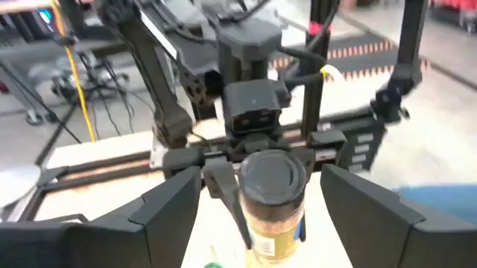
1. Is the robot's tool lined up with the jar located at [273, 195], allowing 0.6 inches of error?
no
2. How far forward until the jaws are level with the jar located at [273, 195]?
1.0 inches
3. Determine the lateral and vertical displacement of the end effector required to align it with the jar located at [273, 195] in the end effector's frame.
right 0.3 inches, then down 1.0 inches
